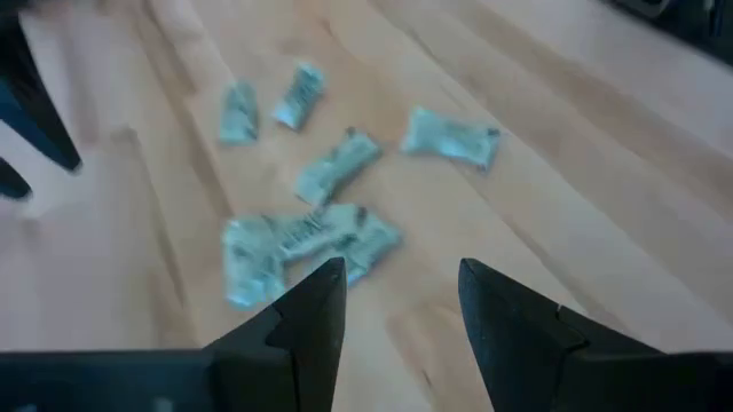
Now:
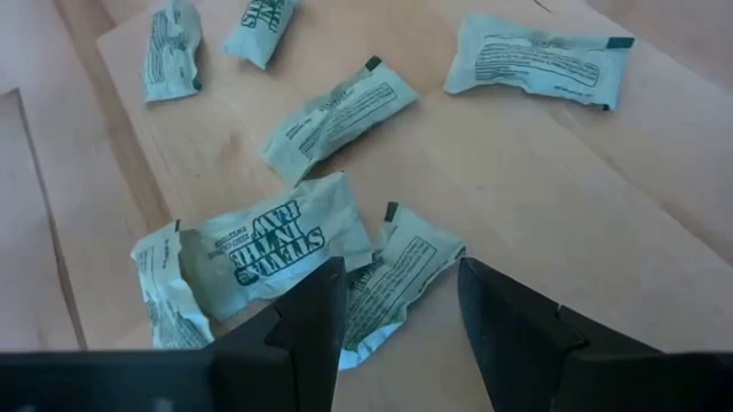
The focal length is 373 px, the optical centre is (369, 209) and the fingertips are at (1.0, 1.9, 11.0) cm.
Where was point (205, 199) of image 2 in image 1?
[255, 208]
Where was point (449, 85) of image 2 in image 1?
[402, 147]
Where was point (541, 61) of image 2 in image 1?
[451, 138]
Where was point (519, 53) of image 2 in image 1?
[440, 132]
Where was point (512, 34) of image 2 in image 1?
[437, 122]
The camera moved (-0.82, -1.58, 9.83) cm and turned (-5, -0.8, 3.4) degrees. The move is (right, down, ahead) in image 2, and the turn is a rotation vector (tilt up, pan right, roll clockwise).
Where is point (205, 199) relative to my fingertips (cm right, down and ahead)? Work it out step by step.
In image 1: (255, 208)
Lens distortion: small
Without the rotation = (255, 208) rotated by (5, 0.8, -3.4) degrees = (259, 182)
Parallax in x = 259 - 205 = 54 px
Pixels from centre = 259 - 369 = -110 px
Depth = (focal length * move right - pixels from centre * move ahead) / parallax = (373 * (-0.82) - (-110) * 9.83) / 54 = (-305.86 - (-1081.3)) / 54 = 775.44 / 54 = 14.4 cm
Right of the camera = (x - centre x) * depth / focal length = (205 - 369) * 14.4 / 373 = -6.3 cm
Down from the camera = (y - centre y) * depth / focal length = (199 - 209) * 14.4 / 373 = -0.4 cm
Offset = (right, down, depth) - fingertips = (-6.3, -0.4, 14.4) - (1.0, 1.9, 11.0) = (-7.3, -2.3, 3.4) cm
If I closed now, would that point be between the fingertips? no
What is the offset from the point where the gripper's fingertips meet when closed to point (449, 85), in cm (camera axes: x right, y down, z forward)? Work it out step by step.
In image 1: (402, 147)
Lens distortion: small
Without the rotation = (402, 147) rotated by (5, 0.8, -3.4) degrees = (403, 111)
Parallax in x = 403 - 449 = -46 px
Pixels from centre = 403 - 369 = 34 px
Depth = (focal length * move right - pixels from centre * move ahead) / parallax = (373 * (-0.82) - 34 * 9.83) / (-46) = (-305.86 - 334.22) / (-46) = -640.08 / (-46) = 13.9 cm
Right of the camera = (x - centre x) * depth / focal length = (449 - 369) * 13.9 / 373 = 3.0 cm
Down from the camera = (y - centre y) * depth / focal length = (85 - 209) * 13.9 / 373 = -4.6 cm
Offset = (right, down, depth) - fingertips = (3.0, -4.6, 13.9) - (1.0, 1.9, 11.0) = (2.0, -6.5, 2.9) cm
If I closed now, would that point be between the fingertips? no
